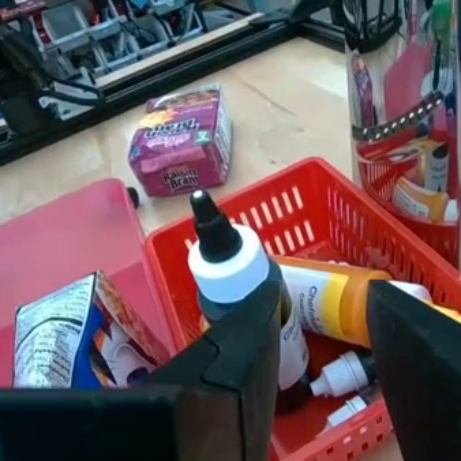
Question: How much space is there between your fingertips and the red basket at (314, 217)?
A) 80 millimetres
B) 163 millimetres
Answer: B

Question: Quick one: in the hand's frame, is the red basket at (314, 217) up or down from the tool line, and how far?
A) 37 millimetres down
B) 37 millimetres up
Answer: A

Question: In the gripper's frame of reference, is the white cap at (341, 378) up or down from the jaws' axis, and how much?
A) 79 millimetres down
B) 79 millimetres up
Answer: A

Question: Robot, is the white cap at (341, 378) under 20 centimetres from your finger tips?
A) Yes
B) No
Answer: A

